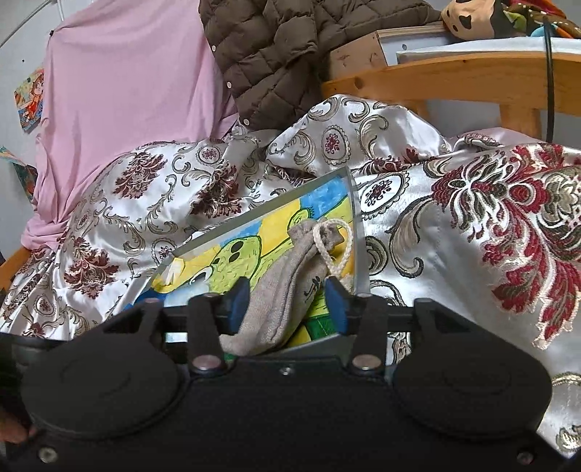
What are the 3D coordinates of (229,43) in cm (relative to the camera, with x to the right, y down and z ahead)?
(-18.4, -55.1, 60.5)

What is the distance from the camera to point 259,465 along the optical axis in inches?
1.27

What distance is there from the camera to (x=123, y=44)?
73.9cm

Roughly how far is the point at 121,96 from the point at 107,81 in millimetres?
113

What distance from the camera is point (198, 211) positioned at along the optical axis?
0.62m

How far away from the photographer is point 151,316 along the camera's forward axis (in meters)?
0.08

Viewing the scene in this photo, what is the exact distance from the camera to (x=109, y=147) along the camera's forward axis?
2.747 feet

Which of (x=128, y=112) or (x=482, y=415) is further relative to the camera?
(x=128, y=112)

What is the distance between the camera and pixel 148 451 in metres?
0.03

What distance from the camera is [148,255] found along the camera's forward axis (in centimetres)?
55.0

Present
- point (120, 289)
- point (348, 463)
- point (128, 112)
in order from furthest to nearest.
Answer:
point (128, 112) → point (120, 289) → point (348, 463)

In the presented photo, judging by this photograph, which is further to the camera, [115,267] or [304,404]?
[115,267]

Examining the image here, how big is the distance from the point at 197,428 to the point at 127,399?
1.7 centimetres

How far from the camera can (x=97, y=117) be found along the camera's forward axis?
79.2 centimetres

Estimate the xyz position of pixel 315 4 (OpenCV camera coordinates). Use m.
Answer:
(0.052, -0.612, 0.514)

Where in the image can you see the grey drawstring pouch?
(286, 275)

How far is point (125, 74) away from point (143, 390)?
120.0 centimetres

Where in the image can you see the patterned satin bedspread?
(472, 232)
